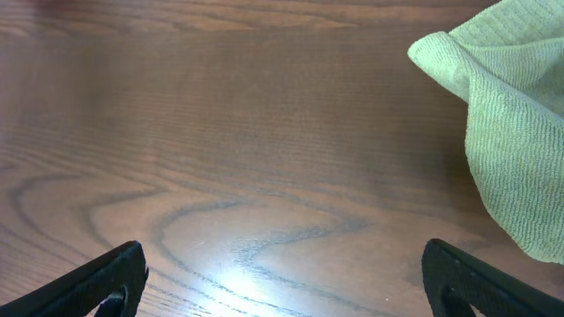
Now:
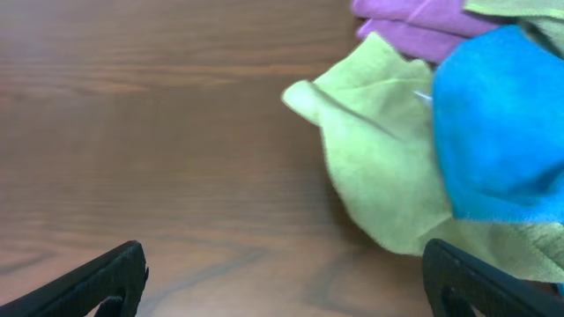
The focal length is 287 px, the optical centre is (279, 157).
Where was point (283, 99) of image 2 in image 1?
[406, 51]
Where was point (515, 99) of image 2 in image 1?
out of view
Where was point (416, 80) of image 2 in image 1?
out of view
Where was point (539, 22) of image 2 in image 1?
out of view
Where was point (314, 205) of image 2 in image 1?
[430, 183]
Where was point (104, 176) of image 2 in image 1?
[205, 121]
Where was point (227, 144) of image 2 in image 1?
[335, 101]
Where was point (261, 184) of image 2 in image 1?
[370, 151]
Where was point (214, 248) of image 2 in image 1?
[315, 211]
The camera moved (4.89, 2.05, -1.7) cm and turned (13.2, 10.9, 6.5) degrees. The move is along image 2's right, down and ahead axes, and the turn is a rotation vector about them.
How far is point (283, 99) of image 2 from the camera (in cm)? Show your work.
In image 1: (406, 51)
Lens distortion: small
Without the rotation = (406, 51) rotated by (-13.2, -10.9, -6.5) degrees = (332, 116)
Shift in x = 332 - 283 = 49 px
Pixels from centre = 332 - 279 = 53 px
Depth = (focal length * move right - pixels from centre * move ahead) / shift = (287 * 4.89 - 53 * (-1.7)) / 49 = (1403.43 - (-90.1)) / 49 = 1493.53 / 49 = 30.5 cm
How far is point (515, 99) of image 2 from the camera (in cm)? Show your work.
In image 1: out of view, so can't triangulate
Estimated depth ≈ 19.9 cm
